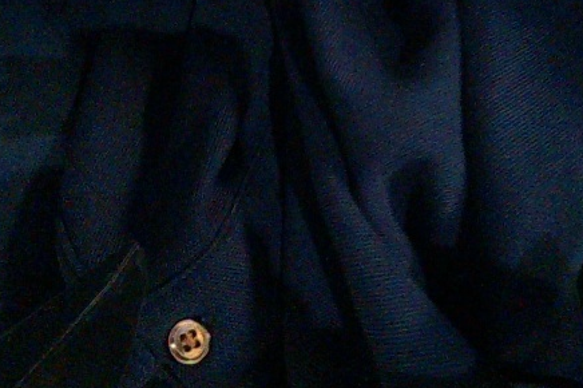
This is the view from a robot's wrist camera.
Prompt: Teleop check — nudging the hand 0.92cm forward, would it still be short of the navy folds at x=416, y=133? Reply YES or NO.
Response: YES.

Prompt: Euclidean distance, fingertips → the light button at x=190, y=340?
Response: 43mm.

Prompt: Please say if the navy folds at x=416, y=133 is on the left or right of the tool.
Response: Right.

